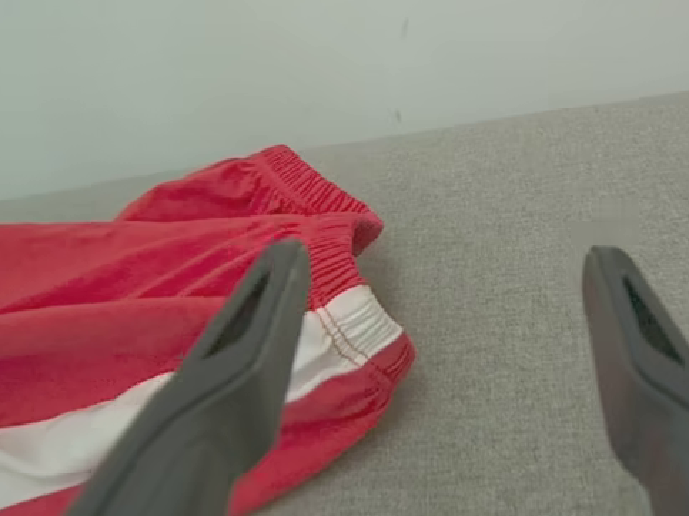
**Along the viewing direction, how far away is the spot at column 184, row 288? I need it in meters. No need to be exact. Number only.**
0.25

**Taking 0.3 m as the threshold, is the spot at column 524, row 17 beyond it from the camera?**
Yep

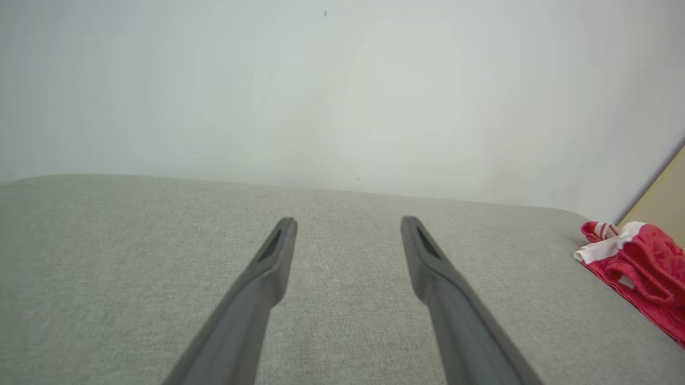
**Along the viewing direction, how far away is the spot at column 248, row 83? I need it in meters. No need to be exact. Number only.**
0.50

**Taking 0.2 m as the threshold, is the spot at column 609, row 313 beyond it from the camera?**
Yep

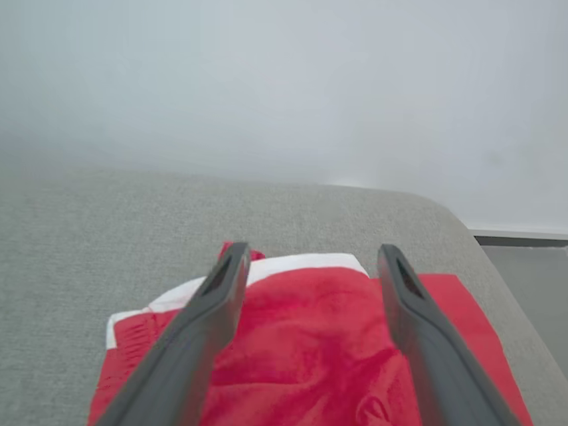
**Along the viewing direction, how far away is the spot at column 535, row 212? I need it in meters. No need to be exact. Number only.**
0.78

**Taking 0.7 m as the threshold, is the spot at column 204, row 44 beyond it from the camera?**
Nope

